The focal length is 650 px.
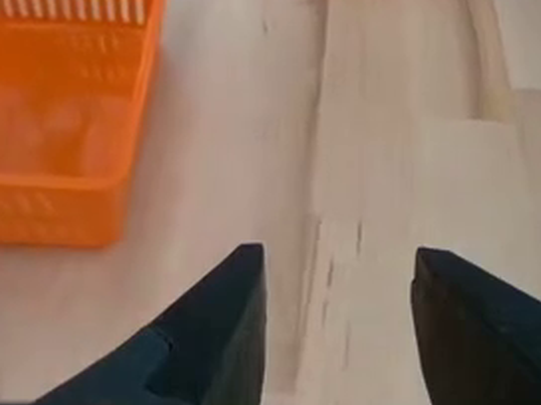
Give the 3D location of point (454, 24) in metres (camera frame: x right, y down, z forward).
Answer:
(0.099, -0.095, 0.336)

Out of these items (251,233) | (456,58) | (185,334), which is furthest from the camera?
(456,58)

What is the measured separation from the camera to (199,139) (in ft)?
0.91

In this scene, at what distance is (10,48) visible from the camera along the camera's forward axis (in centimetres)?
30.2

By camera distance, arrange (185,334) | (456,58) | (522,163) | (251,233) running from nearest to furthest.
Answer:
(185,334), (251,233), (522,163), (456,58)

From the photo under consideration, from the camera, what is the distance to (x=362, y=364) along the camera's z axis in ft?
0.73

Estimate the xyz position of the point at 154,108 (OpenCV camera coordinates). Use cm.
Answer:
(-5.2, -4.3, 28.8)

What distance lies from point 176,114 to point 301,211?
0.07 m

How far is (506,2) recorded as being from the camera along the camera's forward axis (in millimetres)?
351

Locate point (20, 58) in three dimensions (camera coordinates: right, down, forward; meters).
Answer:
(-0.116, -0.068, 0.299)

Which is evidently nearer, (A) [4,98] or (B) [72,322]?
(B) [72,322]

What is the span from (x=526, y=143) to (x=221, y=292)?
240 mm

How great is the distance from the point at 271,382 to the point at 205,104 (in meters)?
0.13

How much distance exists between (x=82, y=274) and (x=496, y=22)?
24.9 cm

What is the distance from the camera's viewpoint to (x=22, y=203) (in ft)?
0.67

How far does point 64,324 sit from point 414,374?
0.398 ft

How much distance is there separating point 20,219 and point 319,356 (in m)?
0.11

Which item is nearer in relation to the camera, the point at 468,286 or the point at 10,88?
the point at 468,286

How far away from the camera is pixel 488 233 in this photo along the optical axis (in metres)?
0.26

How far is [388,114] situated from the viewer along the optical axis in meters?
0.29

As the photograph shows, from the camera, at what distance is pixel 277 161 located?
27.4 centimetres

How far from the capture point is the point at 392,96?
30.1 cm
